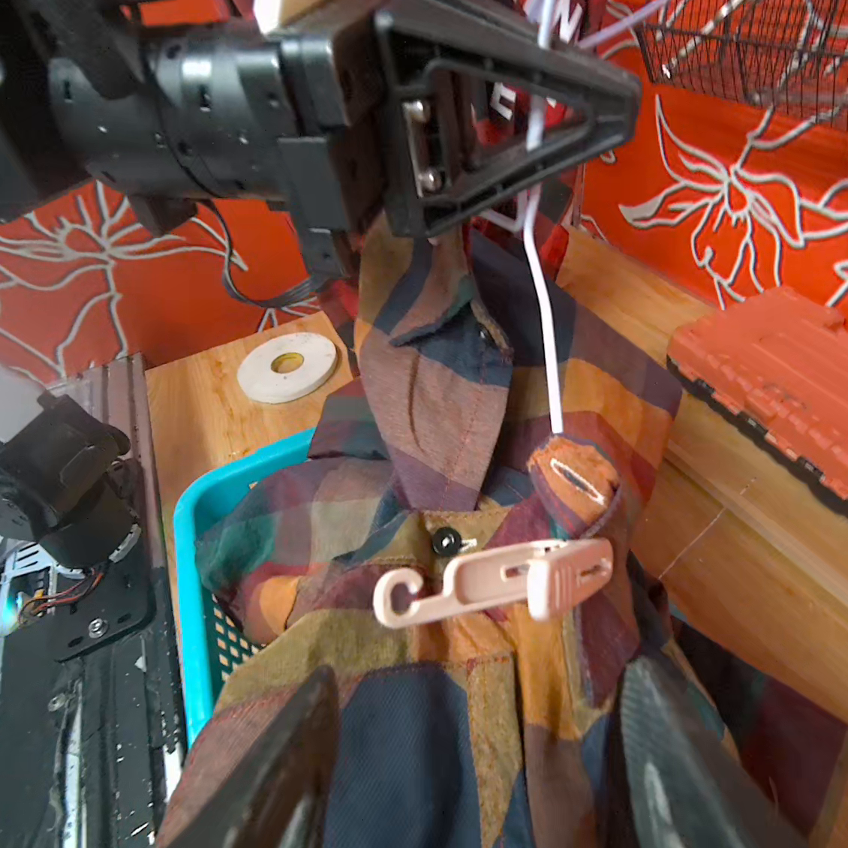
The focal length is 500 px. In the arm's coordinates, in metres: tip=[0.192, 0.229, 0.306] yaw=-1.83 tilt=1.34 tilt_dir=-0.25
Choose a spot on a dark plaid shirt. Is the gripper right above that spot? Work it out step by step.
Dark plaid shirt: pixel (428, 742)
Going straight down, the gripper lands at: (493, 812)
Offset right in the picture ≈ -0.020 m
Offset up in the picture ≈ 0.014 m
Picture right, in the arm's axes = (cos(yaw), sin(yaw)) = (cos(-1.83), sin(-1.83)) = (-0.256, -0.967)
Picture up, in the arm's axes = (-sin(yaw), cos(yaw)) = (0.967, -0.256)
Move = offset right × picture right + offset up × picture up = -0.020 × (-0.256, -0.967) + 0.014 × (0.967, -0.256) = (0.019, 0.016) m
New position = tip + move = (0.192, 0.229) + (0.019, 0.016) = (0.211, 0.245) m
Distance to move = √(0.019² + 0.016²) = 0.025 m
Lined up (within 0.02 m)? 0.025 ≥ 0.02, so no
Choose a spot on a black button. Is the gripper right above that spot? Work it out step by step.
Black button: pixel (443, 542)
Going straight down, the gripper lands at: (493, 812)
Offset right in the picture ≈ -0.022 m
Offset up in the picture ≈ 0.091 m
Picture right, in the arm's axes = (cos(yaw), sin(yaw)) = (cos(-1.83), sin(-1.83)) = (-0.256, -0.967)
Picture up, in the arm's axes = (-sin(yaw), cos(yaw)) = (0.967, -0.256)
Move = offset right × picture right + offset up × picture up = -0.022 × (-0.256, -0.967) + 0.091 × (0.967, -0.256) = (0.094, -0.002) m
New position = tip + move = (0.192, 0.229) + (0.094, -0.002) = (0.286, 0.227) m
Distance to move = √(0.094² + (-0.002)²) = 0.094 m
Lined up (within 0.02 m)? 0.094 ≥ 0.02, so no
